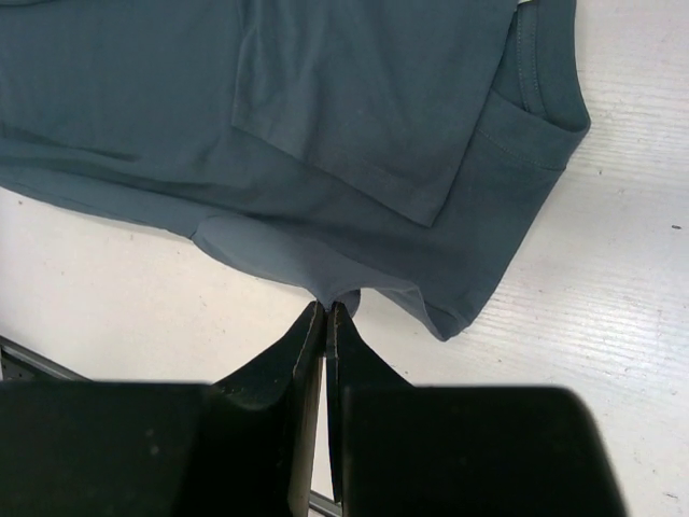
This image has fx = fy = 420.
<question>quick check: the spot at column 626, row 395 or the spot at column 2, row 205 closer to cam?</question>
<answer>The spot at column 626, row 395.</answer>
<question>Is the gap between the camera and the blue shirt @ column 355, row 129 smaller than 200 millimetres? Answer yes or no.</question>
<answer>No.</answer>
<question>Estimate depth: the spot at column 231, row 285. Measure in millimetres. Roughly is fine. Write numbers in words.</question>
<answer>Three hundred ninety-six millimetres.</answer>
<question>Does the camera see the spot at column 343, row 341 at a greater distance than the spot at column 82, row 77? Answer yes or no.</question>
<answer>No.</answer>
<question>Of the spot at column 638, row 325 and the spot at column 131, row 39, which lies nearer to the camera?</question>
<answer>The spot at column 638, row 325.</answer>
